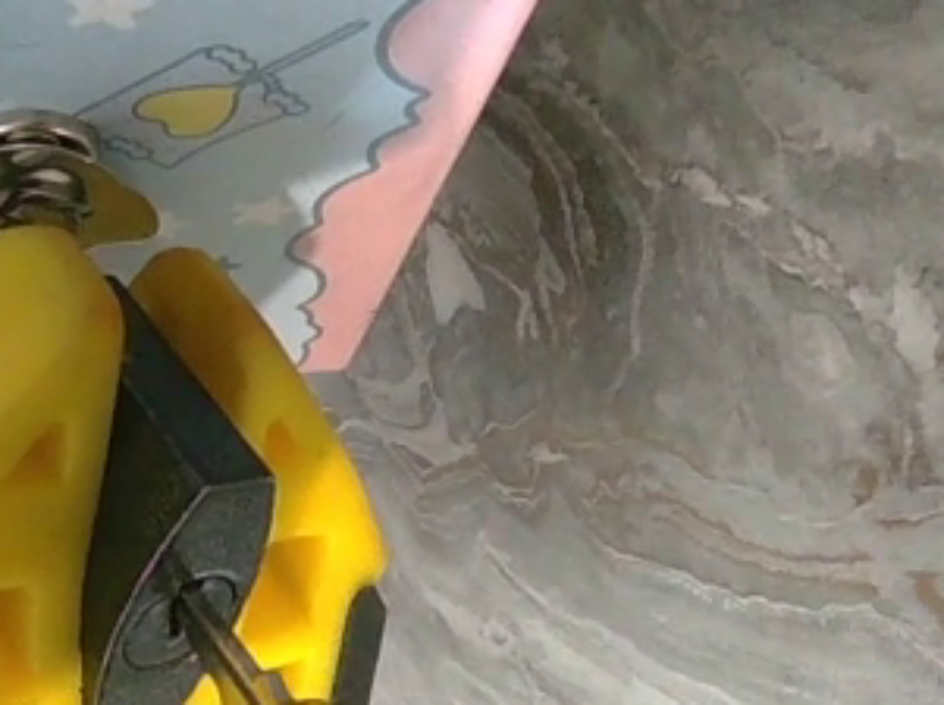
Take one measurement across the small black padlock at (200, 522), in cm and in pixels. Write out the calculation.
Actual size ~ 1.4 cm
Opposite edges: (95, 514), (270, 528)
Size in the image = sqrt((270 - 95)**2 + (528 - 514)**2) = 176 px
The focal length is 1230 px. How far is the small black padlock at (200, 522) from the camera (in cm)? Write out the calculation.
Distance = focal length * actual size / size in the image = 1230 * 1.4 / 176 = 9.8 cm
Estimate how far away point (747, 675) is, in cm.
15.7
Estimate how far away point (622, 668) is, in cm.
19.0
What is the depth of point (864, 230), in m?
0.12
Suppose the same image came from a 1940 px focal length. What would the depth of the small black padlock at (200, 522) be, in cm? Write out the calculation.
Distance = focal length * actual size / size in the image = 1940 * 1.4 / 176 = 15.4 cm
